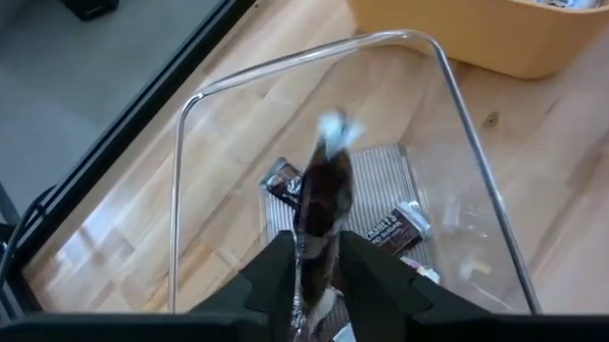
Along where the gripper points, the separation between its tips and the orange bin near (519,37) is 13.5 cm.
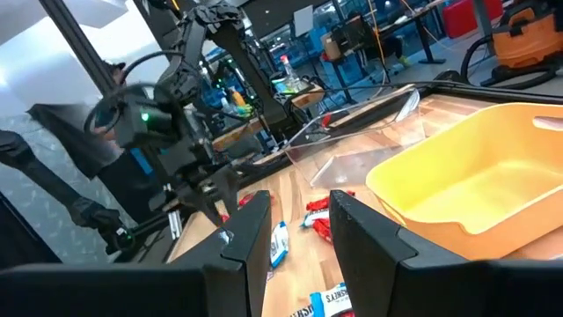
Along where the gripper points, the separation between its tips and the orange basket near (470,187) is 22.5 cm.
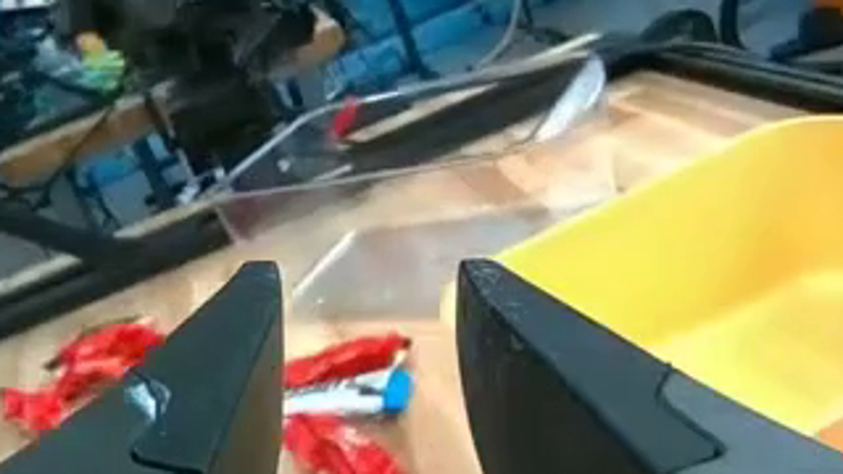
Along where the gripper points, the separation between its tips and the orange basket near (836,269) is 25.1 cm.
